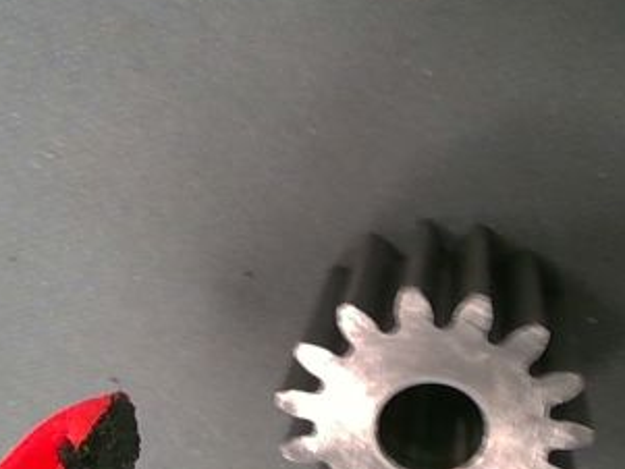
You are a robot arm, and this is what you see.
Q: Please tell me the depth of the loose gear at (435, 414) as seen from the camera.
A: about 11.5 cm
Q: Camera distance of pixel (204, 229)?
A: about 12.7 cm
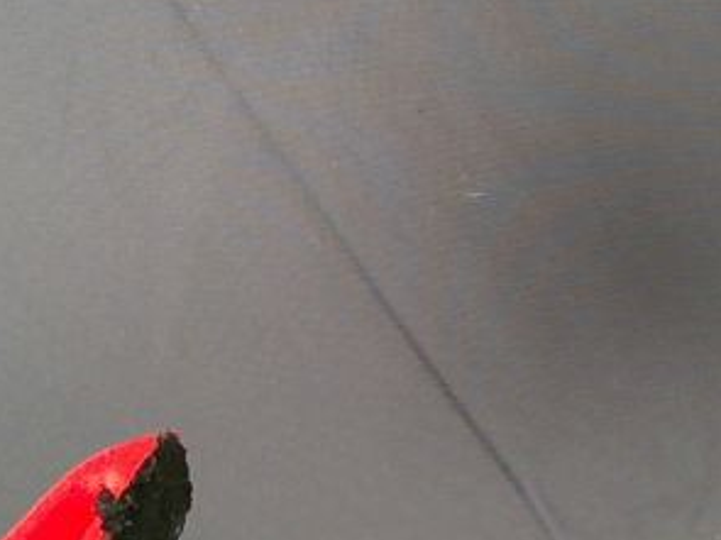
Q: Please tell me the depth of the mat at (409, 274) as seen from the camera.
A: about 29.2 cm
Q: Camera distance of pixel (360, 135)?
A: about 28.1 cm
